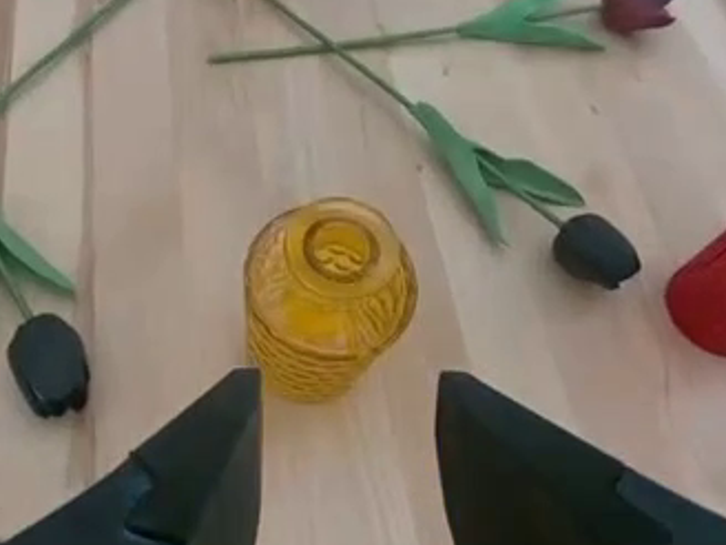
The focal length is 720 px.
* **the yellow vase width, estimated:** 6.8 centimetres
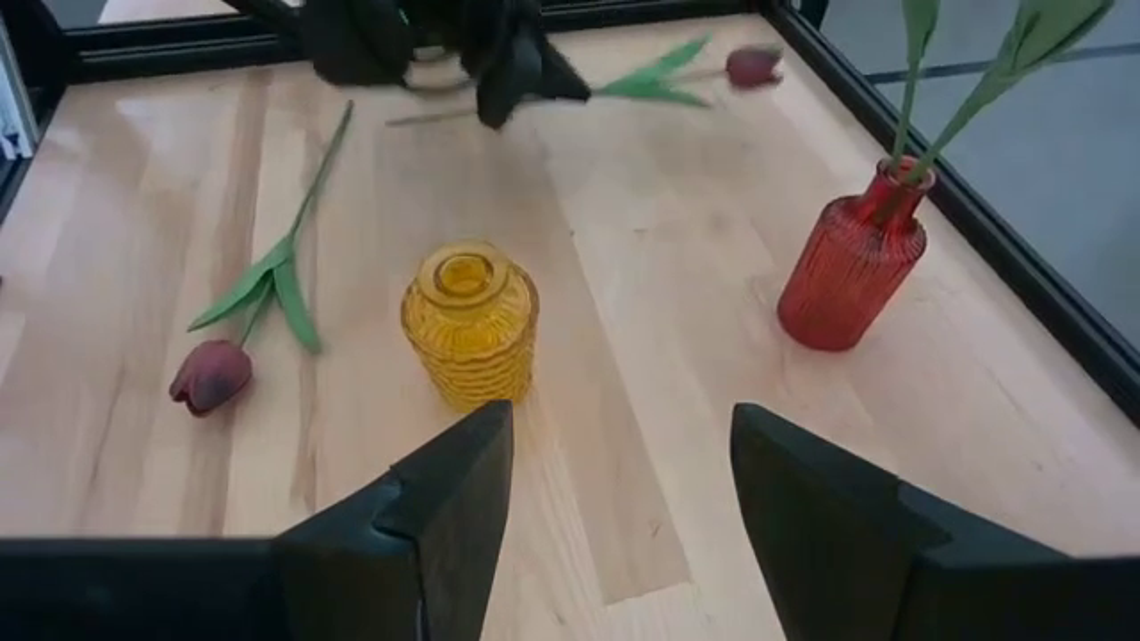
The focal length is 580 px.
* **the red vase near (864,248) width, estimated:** 5.6 centimetres
